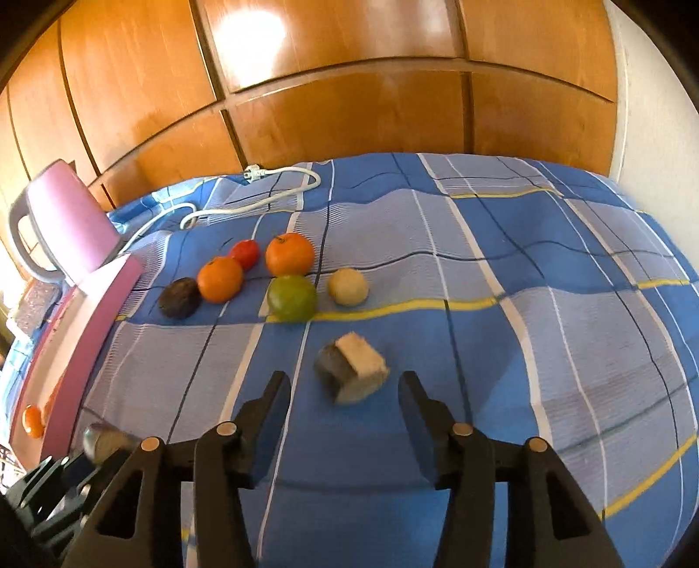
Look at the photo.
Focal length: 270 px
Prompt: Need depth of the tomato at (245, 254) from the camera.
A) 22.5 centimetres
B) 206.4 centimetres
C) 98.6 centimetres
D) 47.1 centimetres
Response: A)

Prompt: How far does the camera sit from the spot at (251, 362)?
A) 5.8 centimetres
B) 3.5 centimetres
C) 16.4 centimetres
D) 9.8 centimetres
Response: C)

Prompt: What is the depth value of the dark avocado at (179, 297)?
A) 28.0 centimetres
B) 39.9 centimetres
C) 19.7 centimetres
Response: C)

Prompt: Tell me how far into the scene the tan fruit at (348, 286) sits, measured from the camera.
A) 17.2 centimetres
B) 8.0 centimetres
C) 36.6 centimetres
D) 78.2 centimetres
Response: A)

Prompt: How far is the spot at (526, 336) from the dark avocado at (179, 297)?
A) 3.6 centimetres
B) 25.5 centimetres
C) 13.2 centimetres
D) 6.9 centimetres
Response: B)

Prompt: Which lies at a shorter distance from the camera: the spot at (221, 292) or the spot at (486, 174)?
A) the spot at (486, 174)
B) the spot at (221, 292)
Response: B)

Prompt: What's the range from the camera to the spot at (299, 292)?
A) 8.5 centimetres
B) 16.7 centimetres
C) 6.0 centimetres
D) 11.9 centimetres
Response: B)

